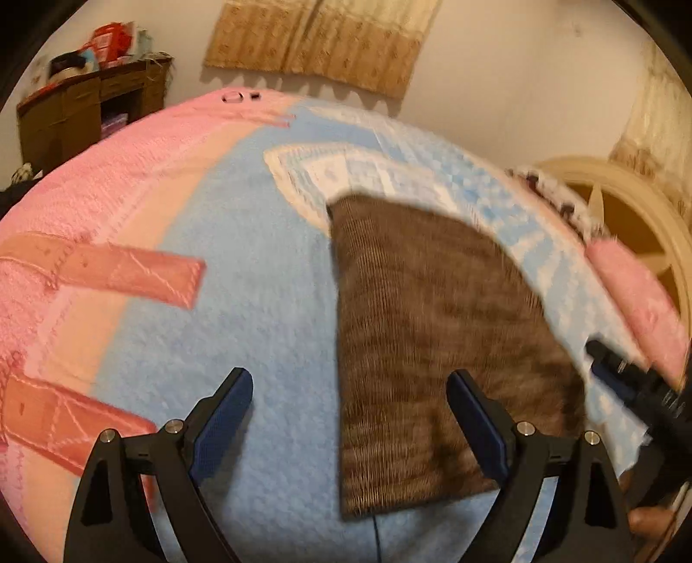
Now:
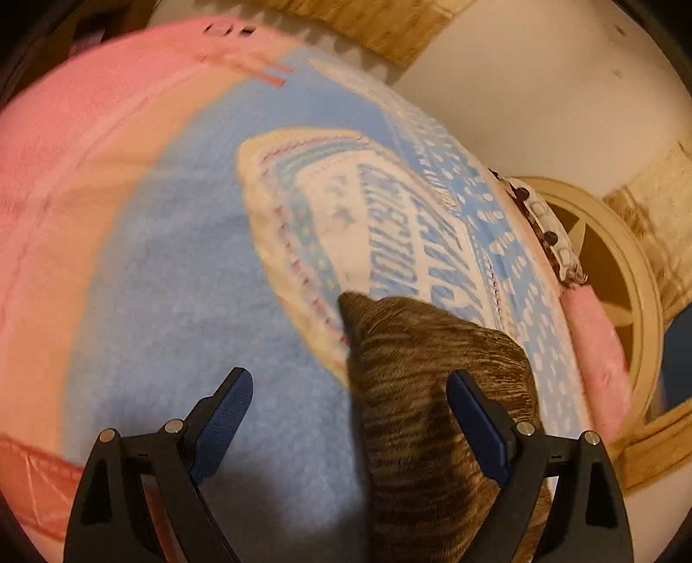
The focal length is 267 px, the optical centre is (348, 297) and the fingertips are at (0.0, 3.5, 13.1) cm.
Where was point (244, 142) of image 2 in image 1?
[267, 152]
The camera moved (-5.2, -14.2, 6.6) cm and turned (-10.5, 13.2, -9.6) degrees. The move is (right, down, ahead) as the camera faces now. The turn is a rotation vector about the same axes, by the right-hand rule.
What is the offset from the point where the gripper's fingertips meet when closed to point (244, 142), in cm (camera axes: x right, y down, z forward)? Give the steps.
Same point in image 1: (267, 152)
Lens distortion: too large to triangulate
Estimated depth ≈ 17.0 cm
Right of the camera ≈ -8.1 cm
Down from the camera ≈ -12.1 cm
Offset = (right, down, depth) - fingertips = (-8.1, -12.1, 17.0) - (0.0, 3.5, 13.1) = (-8.1, -15.6, 3.9) cm
Would closing now pinch that exact spot? no
